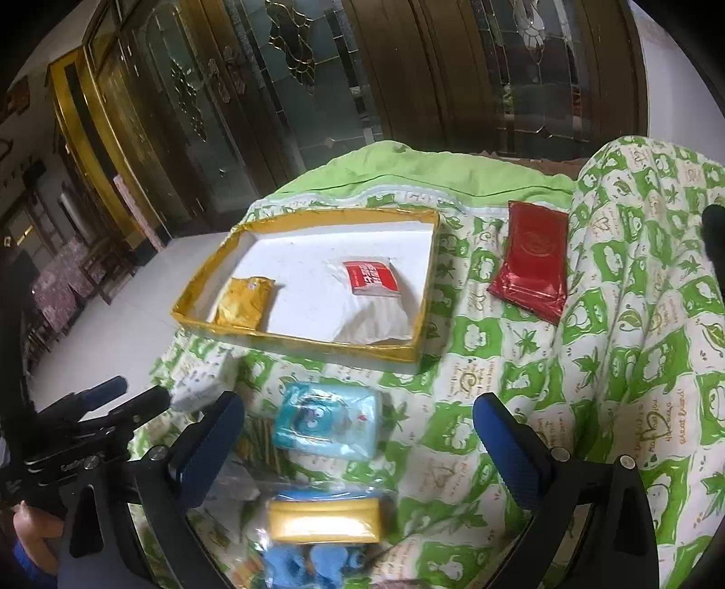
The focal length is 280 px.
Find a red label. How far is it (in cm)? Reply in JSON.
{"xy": [372, 283], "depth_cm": 23.0}
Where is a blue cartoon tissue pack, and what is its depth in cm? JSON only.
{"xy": [326, 423], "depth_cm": 18.9}
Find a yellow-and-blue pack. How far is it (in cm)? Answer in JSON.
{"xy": [326, 519], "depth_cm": 14.3}
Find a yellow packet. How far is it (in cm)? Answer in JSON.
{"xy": [243, 301], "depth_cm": 28.9}
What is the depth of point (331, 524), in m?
0.140
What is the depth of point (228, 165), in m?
1.335
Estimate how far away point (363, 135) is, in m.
0.953
